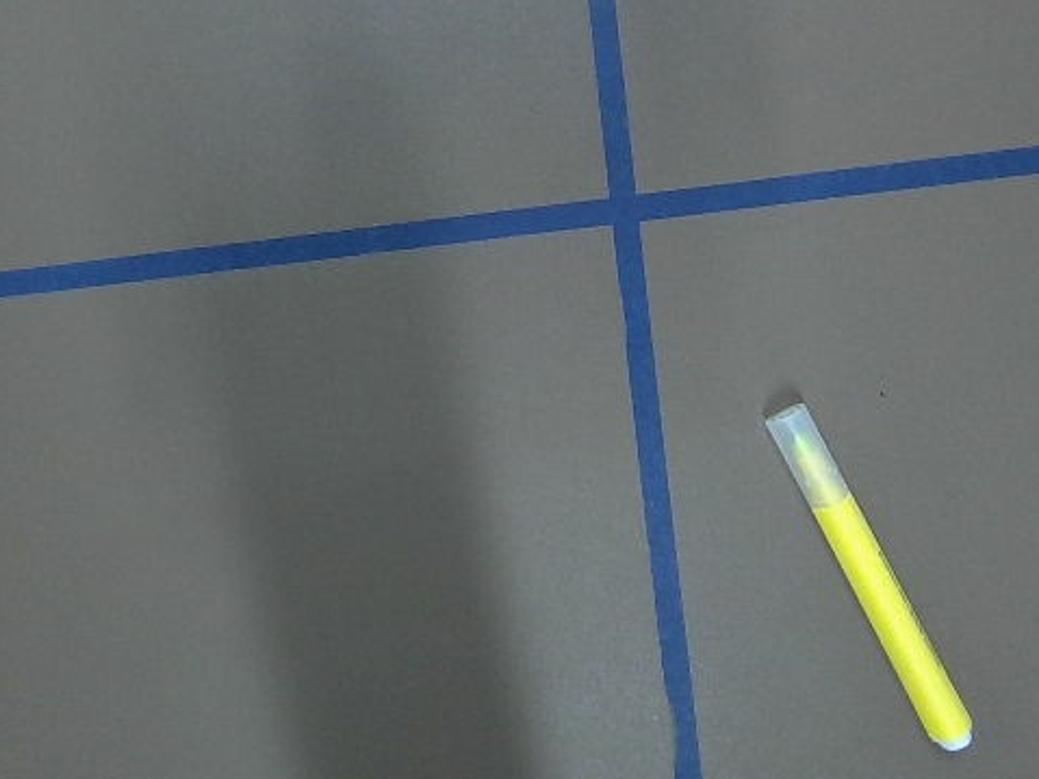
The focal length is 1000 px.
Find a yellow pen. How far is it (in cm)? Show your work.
Position in the image: (794, 430)
Opposite edges: (784, 411), (961, 750)
Apparent span = sqrt((961 - 784)**2 + (750 - 411)**2) = 382 px
Real span ~ 13.7 cm
Distance from the camera = focal length * real span / apparent span = 1000 * 13.7 / 382 = 35.9 cm
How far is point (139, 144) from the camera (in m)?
0.384
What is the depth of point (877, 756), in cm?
37.1
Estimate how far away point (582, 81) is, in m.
0.374
